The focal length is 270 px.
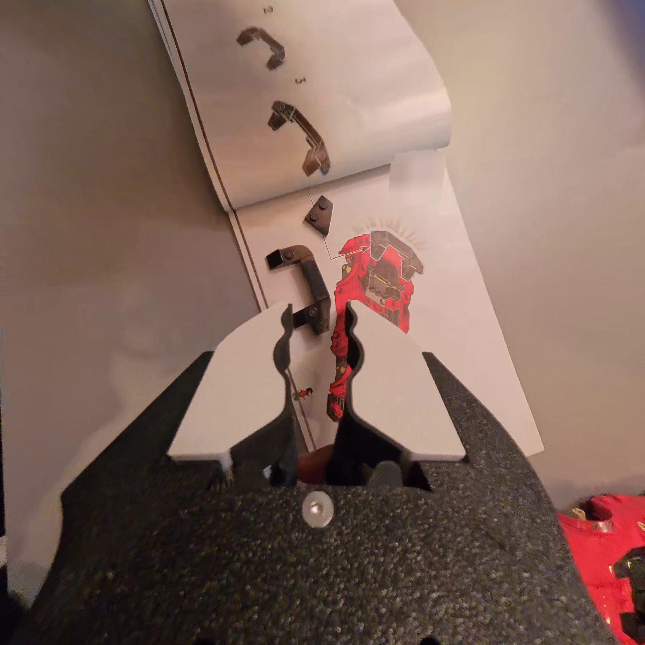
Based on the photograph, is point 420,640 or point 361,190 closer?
point 420,640

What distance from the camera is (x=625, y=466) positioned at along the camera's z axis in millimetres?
159

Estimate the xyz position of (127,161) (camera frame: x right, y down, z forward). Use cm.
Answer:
(-10.6, -8.7, 14.7)

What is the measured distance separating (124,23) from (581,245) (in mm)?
289

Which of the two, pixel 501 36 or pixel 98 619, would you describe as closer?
pixel 98 619

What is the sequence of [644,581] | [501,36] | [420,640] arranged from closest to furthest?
[420,640], [644,581], [501,36]

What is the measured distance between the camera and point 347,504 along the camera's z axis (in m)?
0.05

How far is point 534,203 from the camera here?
16.1 centimetres

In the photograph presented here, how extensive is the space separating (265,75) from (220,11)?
51 millimetres

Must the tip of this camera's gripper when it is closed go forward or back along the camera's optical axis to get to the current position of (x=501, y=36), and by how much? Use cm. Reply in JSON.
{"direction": "forward", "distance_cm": 1.8}

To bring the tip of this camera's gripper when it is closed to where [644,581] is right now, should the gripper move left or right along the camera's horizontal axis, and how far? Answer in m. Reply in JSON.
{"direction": "right", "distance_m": 0.159}

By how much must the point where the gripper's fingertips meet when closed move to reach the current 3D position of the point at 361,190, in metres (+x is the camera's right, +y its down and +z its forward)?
(0.024, -0.066, 0.010)

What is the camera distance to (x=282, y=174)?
5.30 inches

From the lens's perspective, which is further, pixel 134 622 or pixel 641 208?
pixel 641 208

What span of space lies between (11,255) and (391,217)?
0.20 metres

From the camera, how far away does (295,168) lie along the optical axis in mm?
134

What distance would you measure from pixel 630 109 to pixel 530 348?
0.531ft

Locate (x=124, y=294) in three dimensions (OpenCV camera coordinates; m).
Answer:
(-0.106, -0.015, 0.145)

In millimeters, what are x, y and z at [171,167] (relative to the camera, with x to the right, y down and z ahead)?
(-83, -85, 148)

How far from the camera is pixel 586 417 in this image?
0.16 m

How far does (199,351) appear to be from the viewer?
14.6 cm

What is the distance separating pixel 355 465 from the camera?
0.14 metres

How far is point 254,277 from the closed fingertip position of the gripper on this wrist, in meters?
0.04

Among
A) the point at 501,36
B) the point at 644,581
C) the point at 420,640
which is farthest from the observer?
the point at 501,36

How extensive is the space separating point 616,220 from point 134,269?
282 mm

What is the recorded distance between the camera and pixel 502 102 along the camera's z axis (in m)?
0.16

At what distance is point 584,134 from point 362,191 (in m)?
0.14
